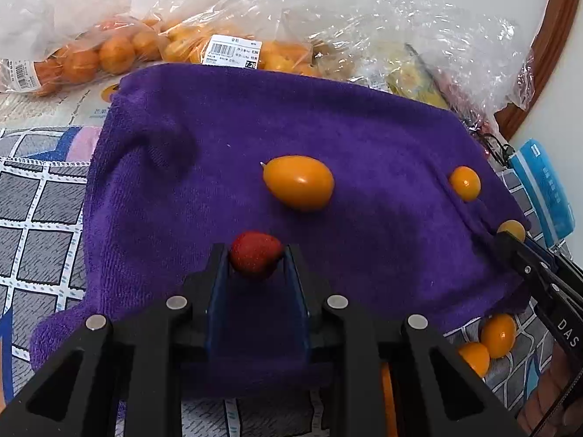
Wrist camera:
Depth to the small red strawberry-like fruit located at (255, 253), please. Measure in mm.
112 millimeters or so.

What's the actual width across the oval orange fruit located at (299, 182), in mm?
Approximately 41 millimeters.

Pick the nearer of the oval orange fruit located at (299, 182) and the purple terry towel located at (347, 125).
Looks like the oval orange fruit.

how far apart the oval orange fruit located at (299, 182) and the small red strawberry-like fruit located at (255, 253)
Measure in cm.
Straight line: 5 centimeters.

